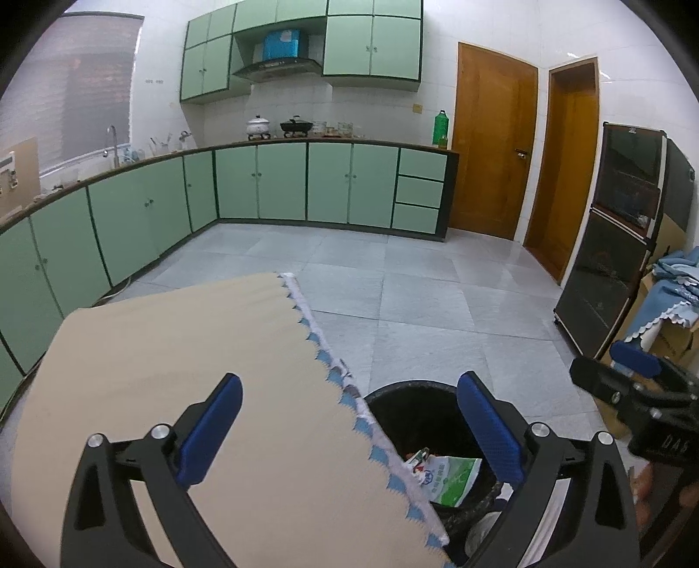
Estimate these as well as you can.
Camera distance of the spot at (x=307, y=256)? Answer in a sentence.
It's roughly 1.76 m from the lens.
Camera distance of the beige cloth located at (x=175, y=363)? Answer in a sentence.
It's roughly 0.30 m from the lens.
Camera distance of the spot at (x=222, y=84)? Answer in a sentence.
It's roughly 1.66 m from the lens.
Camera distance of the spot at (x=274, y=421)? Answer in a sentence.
It's roughly 0.25 m from the lens.
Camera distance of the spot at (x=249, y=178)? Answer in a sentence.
It's roughly 2.07 m from the lens.
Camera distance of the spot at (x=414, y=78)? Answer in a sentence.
It's roughly 1.50 m from the lens.
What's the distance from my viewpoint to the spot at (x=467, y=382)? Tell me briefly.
0.10 m, roughly.
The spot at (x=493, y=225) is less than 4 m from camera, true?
Yes
